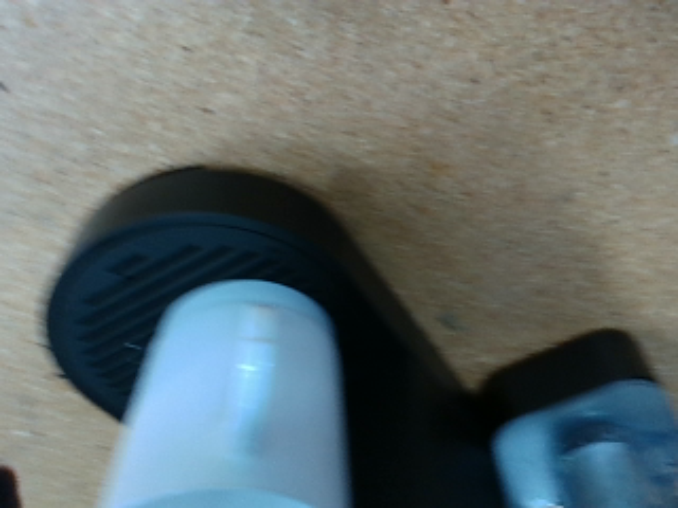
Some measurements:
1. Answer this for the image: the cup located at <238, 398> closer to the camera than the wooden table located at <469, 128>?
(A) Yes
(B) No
A
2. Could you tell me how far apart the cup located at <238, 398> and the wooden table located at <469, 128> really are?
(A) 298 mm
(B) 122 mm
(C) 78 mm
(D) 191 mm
B
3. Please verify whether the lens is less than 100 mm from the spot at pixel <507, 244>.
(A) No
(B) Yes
A
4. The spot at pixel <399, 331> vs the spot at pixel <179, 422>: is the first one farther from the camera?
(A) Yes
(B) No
A
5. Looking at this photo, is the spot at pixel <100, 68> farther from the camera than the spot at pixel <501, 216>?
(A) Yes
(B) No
B
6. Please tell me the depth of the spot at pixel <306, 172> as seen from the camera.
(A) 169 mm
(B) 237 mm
B
